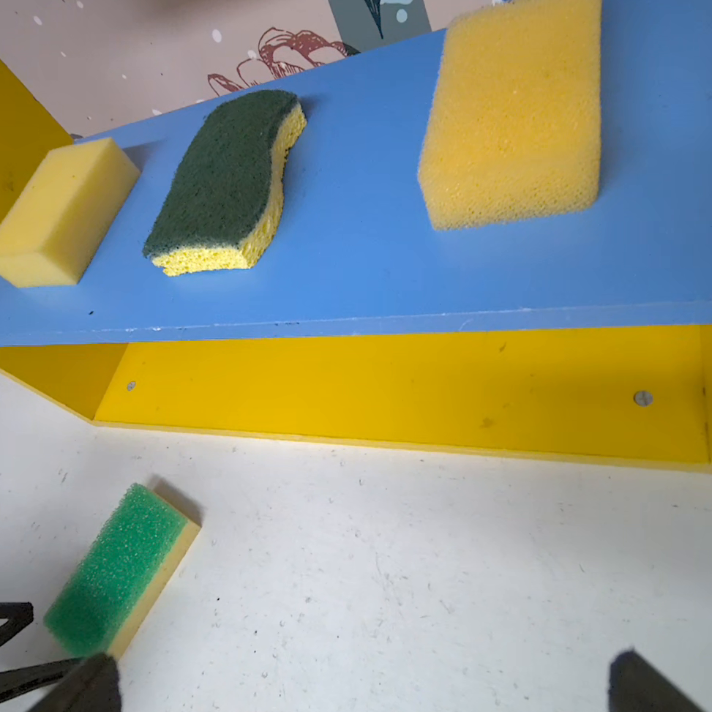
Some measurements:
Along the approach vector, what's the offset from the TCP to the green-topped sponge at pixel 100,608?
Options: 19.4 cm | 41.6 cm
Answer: 19.4 cm
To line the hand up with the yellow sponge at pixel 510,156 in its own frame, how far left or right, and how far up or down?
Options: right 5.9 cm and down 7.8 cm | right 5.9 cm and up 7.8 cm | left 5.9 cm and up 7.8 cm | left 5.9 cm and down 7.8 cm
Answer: right 5.9 cm and up 7.8 cm
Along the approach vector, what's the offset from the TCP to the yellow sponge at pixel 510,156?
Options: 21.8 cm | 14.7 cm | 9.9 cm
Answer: 14.7 cm
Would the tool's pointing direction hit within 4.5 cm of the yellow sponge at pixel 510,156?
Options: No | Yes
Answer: No
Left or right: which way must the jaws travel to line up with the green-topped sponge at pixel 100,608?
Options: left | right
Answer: left
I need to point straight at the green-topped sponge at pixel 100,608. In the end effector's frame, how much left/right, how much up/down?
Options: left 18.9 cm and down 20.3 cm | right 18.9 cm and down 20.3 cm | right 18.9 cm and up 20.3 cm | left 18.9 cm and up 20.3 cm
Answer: left 18.9 cm and down 20.3 cm
